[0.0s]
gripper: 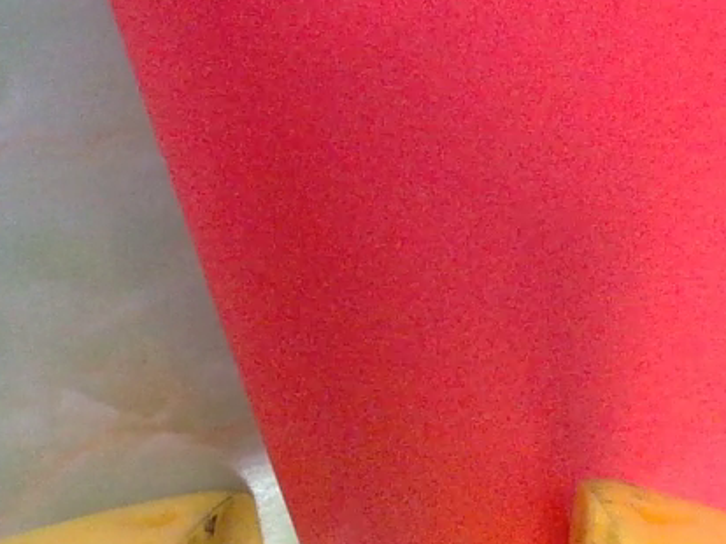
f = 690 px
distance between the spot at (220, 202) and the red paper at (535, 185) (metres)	0.037
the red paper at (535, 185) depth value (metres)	0.081
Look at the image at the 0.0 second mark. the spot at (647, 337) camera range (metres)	0.094
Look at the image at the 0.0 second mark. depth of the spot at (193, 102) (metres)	0.069
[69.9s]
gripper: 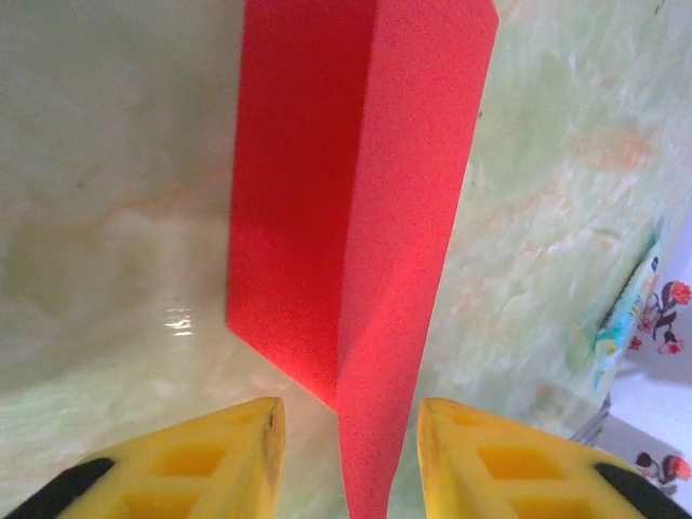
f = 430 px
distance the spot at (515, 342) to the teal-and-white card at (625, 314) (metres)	0.206
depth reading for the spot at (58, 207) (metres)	0.083
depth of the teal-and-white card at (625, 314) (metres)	0.407
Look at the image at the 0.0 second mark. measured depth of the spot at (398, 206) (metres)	0.078
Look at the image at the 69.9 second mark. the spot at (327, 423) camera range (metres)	0.168
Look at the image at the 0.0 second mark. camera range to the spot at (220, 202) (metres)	0.073
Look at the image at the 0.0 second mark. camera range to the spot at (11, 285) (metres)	0.073
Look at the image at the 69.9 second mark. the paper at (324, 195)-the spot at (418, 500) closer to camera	paper at (324, 195)
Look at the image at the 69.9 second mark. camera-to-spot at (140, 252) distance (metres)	0.096
